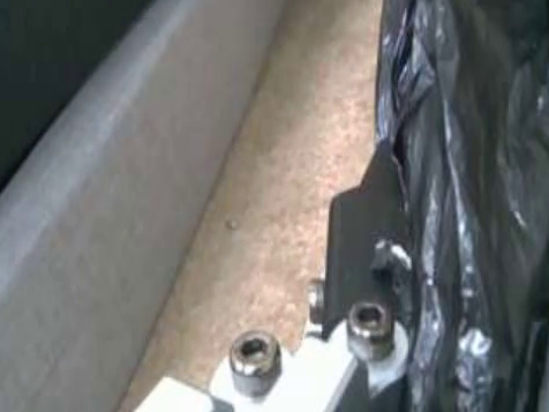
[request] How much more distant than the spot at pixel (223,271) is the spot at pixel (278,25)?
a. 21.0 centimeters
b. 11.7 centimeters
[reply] a
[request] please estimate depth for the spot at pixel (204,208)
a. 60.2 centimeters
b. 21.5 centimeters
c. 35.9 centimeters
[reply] a
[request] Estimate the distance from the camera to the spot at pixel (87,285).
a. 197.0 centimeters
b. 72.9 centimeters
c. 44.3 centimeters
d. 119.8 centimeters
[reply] c
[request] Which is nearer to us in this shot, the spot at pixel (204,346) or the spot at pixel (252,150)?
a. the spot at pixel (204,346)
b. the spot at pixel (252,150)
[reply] a
